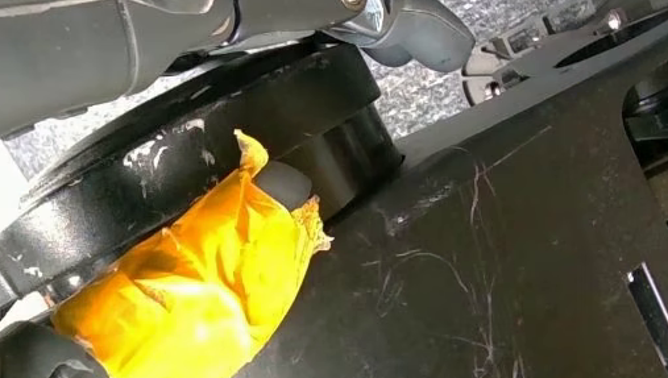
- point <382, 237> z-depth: 114 mm.
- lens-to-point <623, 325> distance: 135 mm.
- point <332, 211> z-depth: 115 mm.
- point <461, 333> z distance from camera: 119 mm.
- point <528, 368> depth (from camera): 125 mm.
